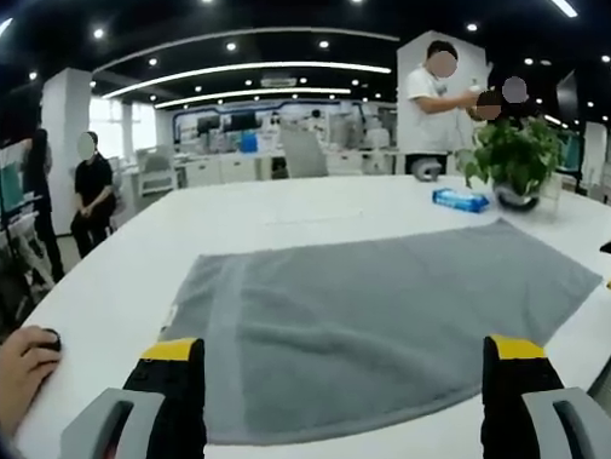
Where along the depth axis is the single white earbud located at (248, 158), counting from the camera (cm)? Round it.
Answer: I can't see the single white earbud here.
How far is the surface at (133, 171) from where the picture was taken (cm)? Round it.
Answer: 229 centimeters or so.
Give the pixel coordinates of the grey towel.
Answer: (367, 320)
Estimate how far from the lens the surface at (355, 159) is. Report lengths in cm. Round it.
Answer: It's roughly 278 centimeters from the lens.
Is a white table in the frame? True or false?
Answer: True.
